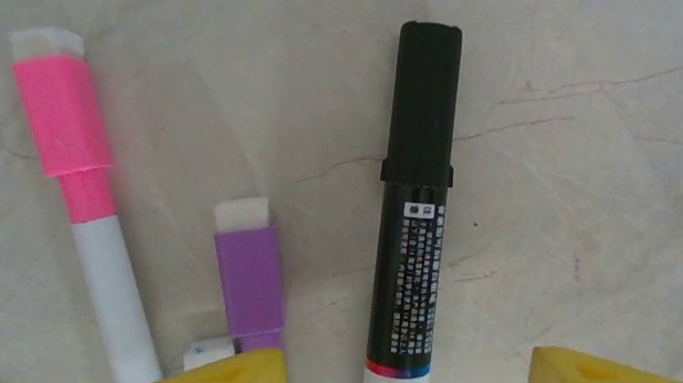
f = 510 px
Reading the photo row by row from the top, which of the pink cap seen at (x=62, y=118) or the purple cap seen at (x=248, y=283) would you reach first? the pink cap
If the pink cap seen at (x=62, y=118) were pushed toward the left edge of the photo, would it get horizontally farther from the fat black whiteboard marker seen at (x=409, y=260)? yes
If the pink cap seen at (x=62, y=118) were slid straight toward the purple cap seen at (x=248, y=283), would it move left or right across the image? right
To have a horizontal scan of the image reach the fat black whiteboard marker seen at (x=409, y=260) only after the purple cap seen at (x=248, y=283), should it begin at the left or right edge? left
